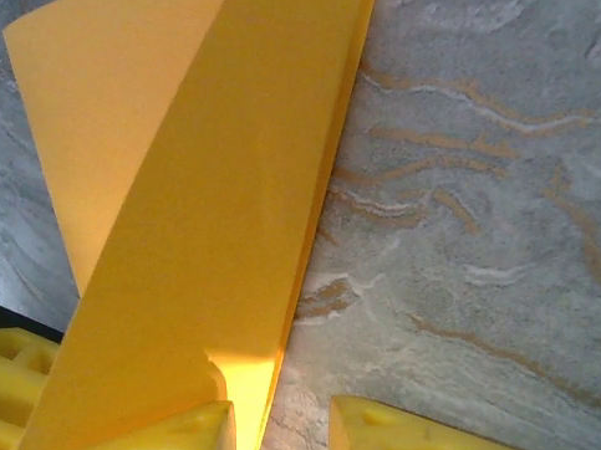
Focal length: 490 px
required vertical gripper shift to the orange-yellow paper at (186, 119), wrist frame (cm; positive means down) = -5.6
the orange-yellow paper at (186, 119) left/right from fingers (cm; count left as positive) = 1.5
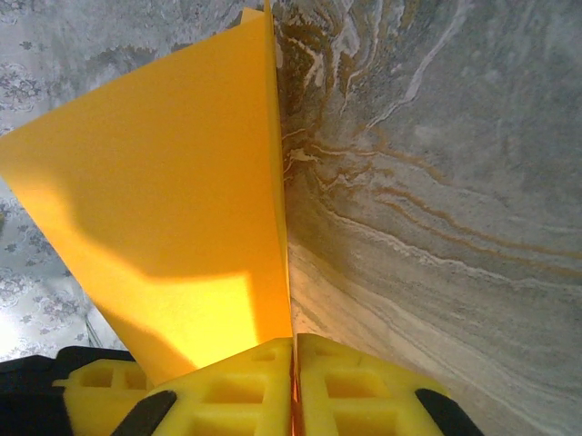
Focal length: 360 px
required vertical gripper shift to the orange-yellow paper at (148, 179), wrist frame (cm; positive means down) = -3.7
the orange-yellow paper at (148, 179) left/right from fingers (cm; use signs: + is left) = 4.4
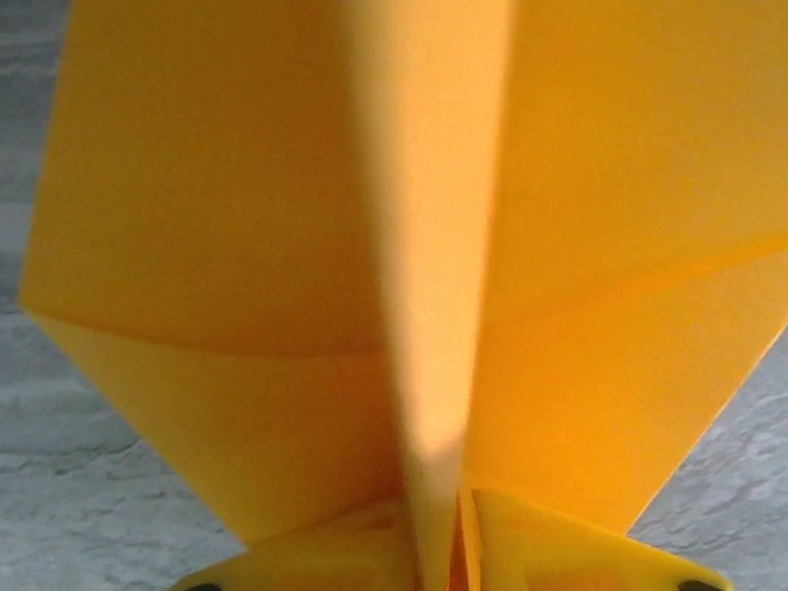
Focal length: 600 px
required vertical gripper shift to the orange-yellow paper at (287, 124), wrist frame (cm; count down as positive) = -6.0
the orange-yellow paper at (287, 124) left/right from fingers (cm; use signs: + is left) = 2.0
